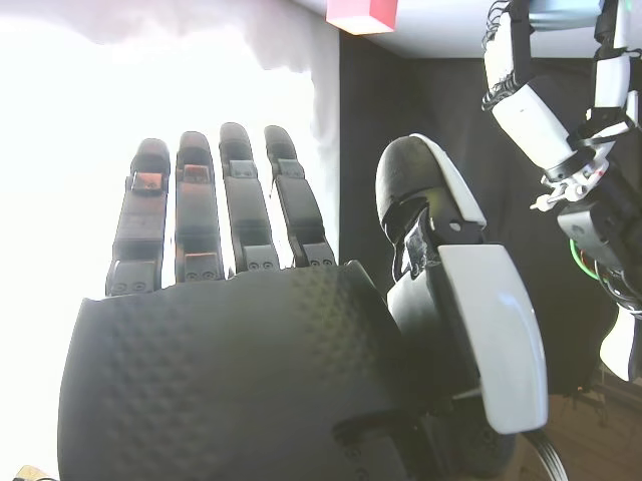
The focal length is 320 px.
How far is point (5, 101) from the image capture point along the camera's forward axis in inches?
11.94
